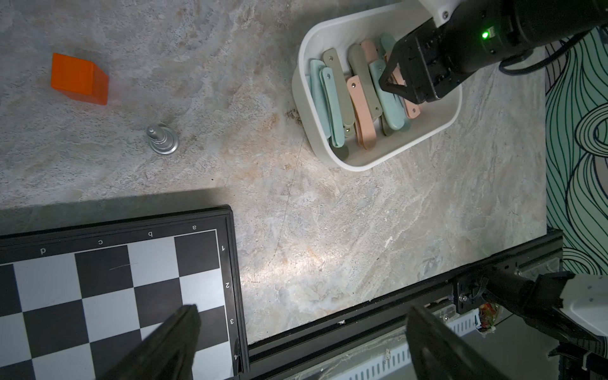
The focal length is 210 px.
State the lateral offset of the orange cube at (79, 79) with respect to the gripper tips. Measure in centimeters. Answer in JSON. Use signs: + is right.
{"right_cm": -19.9}

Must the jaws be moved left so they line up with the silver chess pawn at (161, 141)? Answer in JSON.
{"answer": true}

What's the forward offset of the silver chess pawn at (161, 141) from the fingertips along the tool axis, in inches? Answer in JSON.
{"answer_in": 5.9}

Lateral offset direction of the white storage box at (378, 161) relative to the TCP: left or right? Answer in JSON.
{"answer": "right"}

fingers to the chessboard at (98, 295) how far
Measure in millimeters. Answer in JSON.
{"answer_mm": 213}

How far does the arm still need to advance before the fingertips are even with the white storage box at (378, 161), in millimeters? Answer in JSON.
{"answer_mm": 191}

